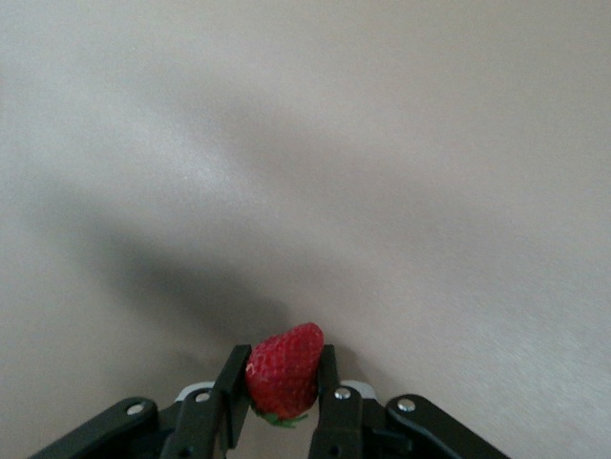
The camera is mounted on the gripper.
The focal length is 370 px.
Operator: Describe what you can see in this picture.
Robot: A red strawberry is held between the two black fingers of my gripper at the bottom of the view, with its green leaves pointing down. Behind it is a plain, greyish-beige surface with soft shadows and a faint sheen.
Operator: Camera-to-strawberry at (284,371) range? Give it in meters. Digits only.
Robot: 0.128
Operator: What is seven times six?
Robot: Seven times six is 42.
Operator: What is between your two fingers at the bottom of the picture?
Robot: A strawberry.
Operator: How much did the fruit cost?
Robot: I can't tell from a photo.
Operator: Can you tell how far pixel (379,279) is from the camera? Give it in meters. Digits only.
Robot: 0.176
